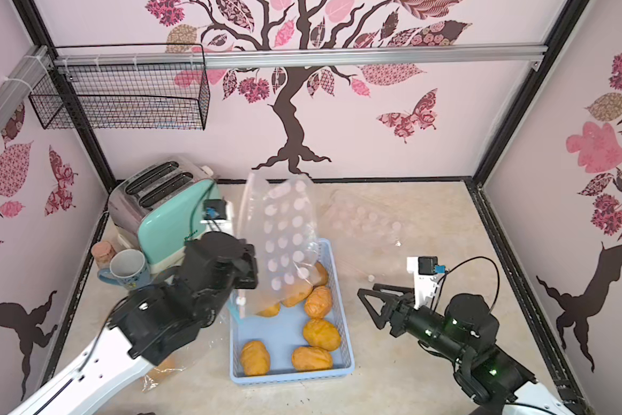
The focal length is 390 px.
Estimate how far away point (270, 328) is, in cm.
91.1
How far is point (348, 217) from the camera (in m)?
1.12
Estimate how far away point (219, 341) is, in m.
0.83
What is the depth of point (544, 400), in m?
0.54
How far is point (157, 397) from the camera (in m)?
0.83
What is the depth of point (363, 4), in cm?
87.1
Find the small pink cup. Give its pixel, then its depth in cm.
(103, 251), 92.7 cm
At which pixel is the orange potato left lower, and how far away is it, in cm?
(321, 333), 85.8 cm
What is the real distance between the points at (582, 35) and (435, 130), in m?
0.39
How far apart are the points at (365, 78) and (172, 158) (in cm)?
55.1
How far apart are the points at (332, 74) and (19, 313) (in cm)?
93.5
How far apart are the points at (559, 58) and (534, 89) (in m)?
0.09
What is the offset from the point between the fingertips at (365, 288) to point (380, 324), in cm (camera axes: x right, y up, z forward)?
1.0, -5.0, -7.5
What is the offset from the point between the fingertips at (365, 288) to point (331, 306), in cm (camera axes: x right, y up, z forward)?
-4.1, -8.0, 19.0
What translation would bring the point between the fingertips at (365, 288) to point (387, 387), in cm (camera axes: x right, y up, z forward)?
6.9, -23.2, 9.3
